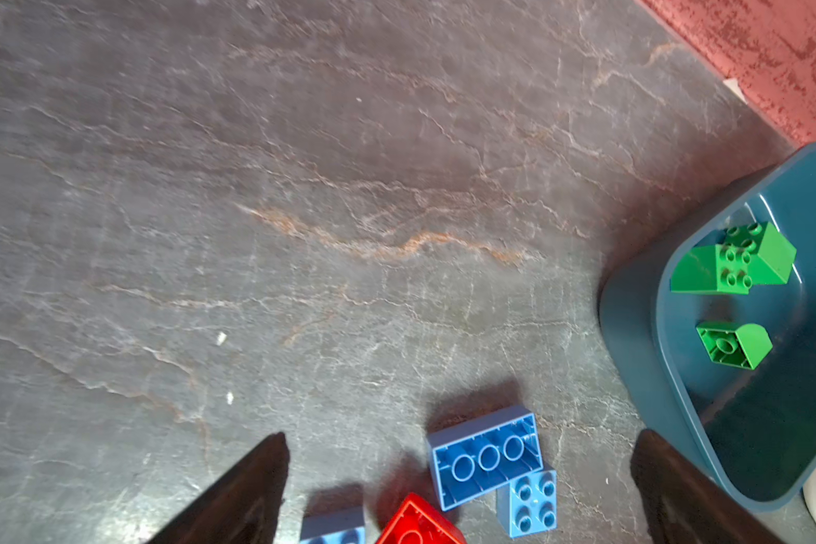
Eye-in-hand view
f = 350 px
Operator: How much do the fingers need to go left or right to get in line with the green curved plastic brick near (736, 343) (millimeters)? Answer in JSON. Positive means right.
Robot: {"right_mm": 212}
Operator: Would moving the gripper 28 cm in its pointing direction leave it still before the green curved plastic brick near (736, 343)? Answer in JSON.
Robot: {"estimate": false}
